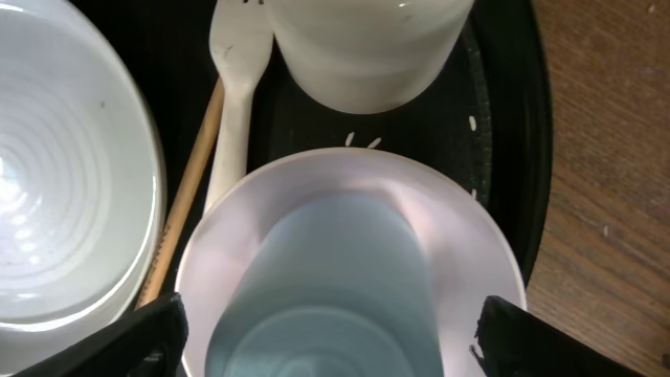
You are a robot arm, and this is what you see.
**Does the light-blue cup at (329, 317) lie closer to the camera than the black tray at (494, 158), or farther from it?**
closer

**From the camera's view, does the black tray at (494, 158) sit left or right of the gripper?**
right

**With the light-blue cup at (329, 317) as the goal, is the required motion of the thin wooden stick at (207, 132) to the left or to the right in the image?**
right

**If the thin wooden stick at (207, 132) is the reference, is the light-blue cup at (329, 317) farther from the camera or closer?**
closer

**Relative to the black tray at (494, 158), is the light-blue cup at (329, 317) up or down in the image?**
down

